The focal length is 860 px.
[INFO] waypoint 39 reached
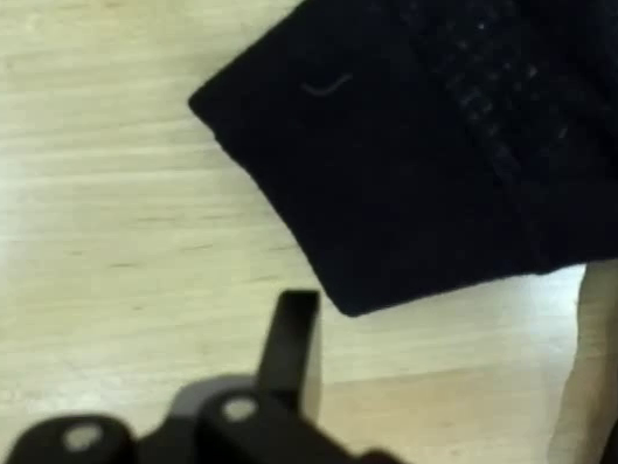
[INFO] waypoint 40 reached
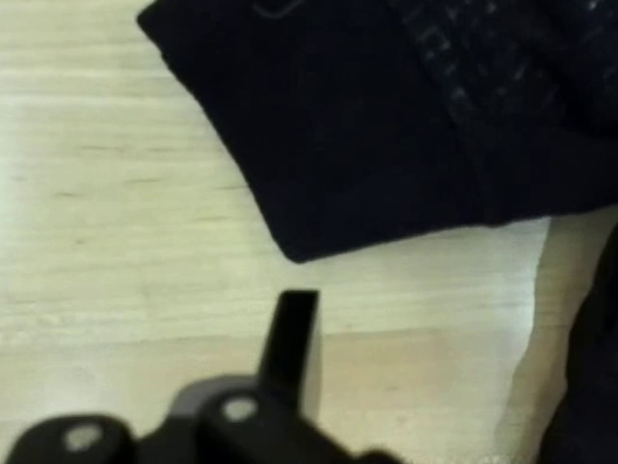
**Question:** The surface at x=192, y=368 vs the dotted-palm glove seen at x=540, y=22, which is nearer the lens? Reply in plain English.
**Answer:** The dotted-palm glove seen at x=540, y=22 is in front.

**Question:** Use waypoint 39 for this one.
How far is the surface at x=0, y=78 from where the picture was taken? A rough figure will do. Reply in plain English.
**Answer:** 219mm or so.

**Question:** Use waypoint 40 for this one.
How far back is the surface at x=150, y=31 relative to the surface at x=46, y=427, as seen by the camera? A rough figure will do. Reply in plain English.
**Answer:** 84mm behind.

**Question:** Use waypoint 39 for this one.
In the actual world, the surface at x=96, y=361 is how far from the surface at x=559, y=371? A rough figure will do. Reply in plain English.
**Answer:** Approximately 133mm.

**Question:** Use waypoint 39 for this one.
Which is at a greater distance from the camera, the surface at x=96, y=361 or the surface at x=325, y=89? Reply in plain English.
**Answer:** My answer is the surface at x=96, y=361.

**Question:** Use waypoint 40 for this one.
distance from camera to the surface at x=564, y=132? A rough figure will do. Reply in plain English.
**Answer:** It's about 187mm away.

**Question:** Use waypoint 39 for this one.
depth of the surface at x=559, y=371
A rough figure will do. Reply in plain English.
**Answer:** Somewhere near 238mm.

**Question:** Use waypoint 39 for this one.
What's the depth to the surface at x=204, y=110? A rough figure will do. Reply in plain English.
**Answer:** Depth: 198mm.

